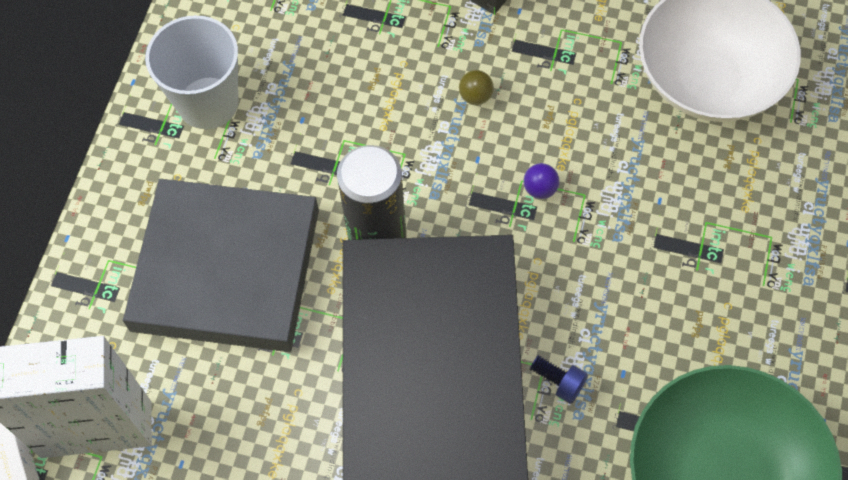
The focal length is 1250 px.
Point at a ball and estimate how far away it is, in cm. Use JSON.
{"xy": [476, 87], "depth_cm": 117.0}
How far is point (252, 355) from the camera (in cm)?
109.7
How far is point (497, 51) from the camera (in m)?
1.22
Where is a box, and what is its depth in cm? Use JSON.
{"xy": [72, 398], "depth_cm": 93.2}
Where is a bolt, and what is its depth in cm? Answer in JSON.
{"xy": [561, 378], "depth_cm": 106.1}
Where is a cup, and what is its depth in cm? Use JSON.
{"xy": [196, 66], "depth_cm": 119.6}
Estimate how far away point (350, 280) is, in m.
1.06
